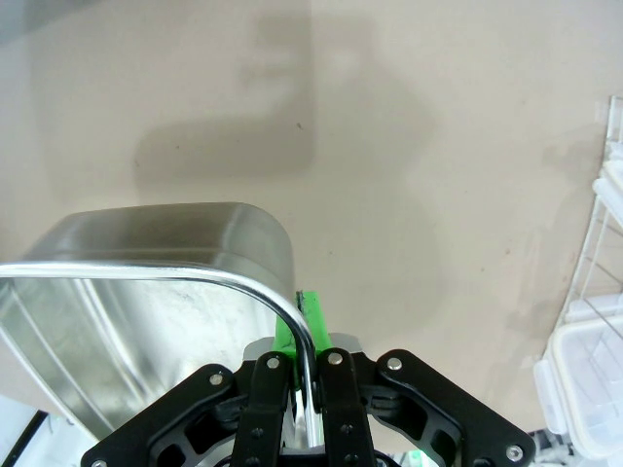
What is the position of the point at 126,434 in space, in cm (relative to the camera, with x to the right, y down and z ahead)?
(-4.8, 5.0, 7.3)

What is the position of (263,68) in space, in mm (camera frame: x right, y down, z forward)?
(-32, -115, 216)

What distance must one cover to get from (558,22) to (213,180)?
0.970 feet

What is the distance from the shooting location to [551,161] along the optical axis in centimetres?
23.3

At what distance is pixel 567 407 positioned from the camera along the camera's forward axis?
210 mm

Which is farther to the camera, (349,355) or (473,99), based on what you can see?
(473,99)

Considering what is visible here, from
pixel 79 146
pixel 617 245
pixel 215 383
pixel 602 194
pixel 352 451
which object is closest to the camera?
pixel 352 451

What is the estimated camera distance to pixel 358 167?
244mm

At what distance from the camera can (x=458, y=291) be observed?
285mm

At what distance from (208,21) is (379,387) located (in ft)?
0.774

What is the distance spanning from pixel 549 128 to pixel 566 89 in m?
0.037

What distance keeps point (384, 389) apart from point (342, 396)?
0.017m

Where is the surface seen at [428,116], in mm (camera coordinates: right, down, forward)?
(81, -86, 226)

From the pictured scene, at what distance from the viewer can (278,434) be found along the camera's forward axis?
76 millimetres

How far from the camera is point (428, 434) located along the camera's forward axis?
3.48 inches

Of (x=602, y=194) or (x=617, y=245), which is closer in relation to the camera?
(x=602, y=194)

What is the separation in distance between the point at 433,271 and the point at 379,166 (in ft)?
0.327

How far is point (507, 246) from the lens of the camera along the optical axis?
266 mm

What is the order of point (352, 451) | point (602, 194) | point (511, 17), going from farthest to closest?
point (511, 17) > point (602, 194) > point (352, 451)

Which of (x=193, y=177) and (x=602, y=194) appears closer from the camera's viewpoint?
(x=602, y=194)

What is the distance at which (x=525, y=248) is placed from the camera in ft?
0.872

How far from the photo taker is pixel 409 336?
12.06 inches

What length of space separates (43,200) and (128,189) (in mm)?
102
